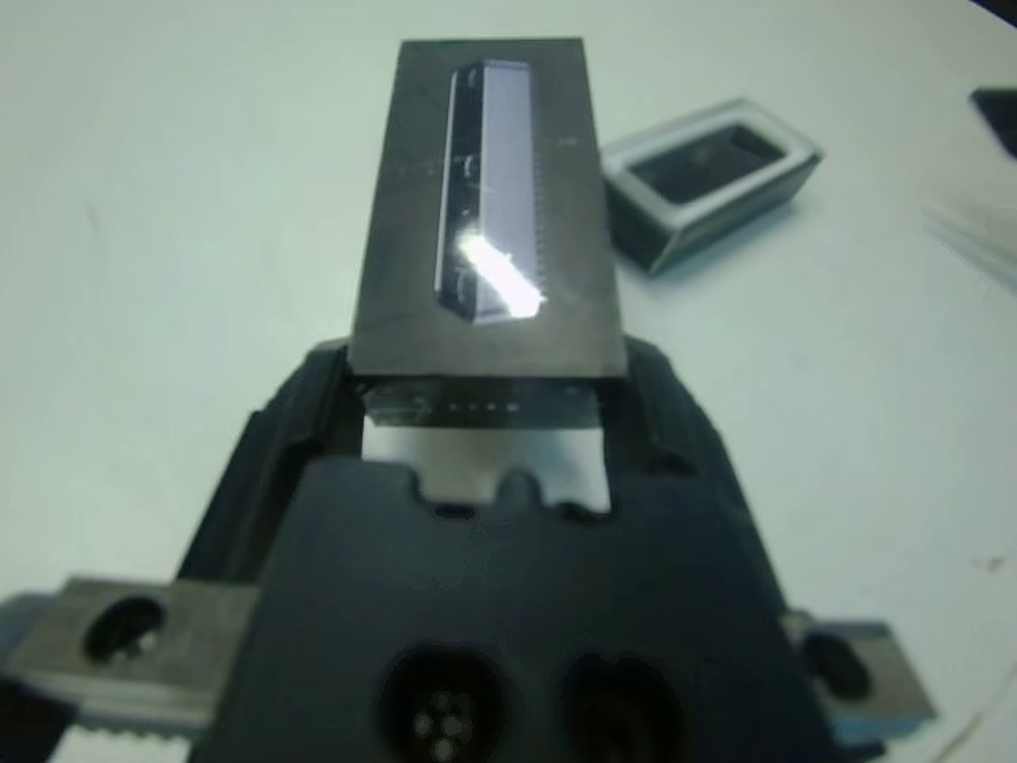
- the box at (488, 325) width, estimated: 5.1 cm.
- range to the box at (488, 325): 9.1 cm.
